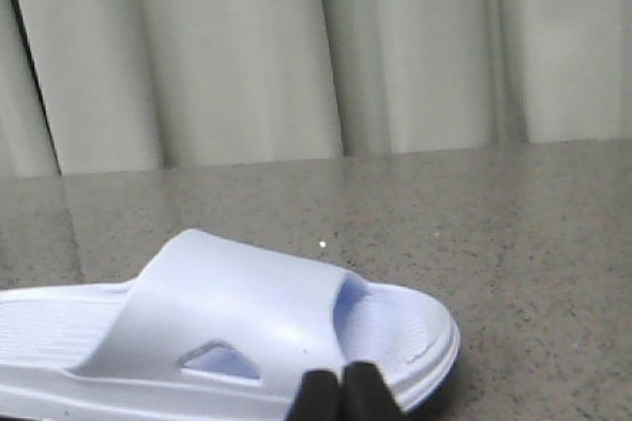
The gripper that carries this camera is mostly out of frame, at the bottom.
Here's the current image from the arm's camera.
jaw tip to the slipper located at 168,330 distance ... 6.2 in
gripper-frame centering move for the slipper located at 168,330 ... left: 2.5 in and down: 2.2 in
